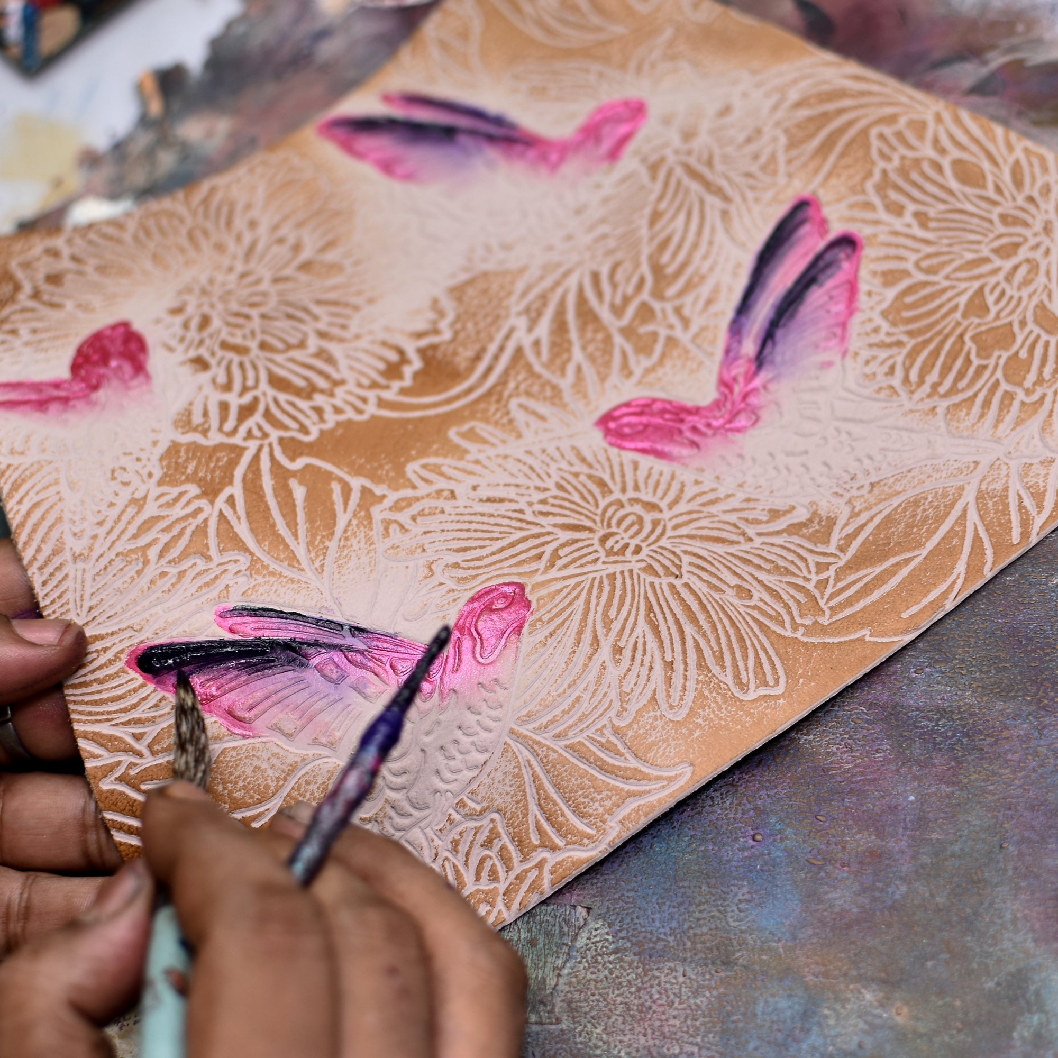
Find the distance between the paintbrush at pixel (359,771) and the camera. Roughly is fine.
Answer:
10 inches.
